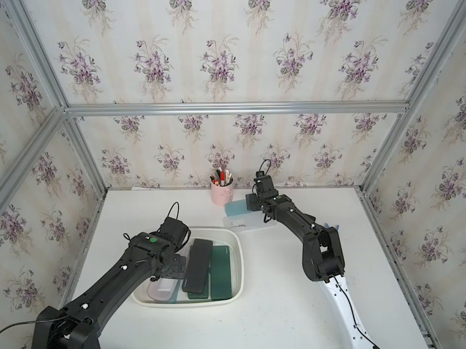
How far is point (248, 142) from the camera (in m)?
1.110
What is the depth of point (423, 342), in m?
0.831
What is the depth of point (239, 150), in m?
1.128
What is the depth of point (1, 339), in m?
0.391
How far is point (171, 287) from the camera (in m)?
0.878
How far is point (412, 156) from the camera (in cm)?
99.5
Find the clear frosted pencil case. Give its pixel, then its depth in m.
(160, 290), 0.870 m
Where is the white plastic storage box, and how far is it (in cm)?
(213, 257), 99.3 cm
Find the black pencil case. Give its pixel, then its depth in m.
(198, 262), 0.961 m
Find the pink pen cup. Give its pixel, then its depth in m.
(221, 195), 1.116 m
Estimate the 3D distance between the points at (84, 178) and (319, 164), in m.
0.989
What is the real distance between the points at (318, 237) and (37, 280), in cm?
82.5
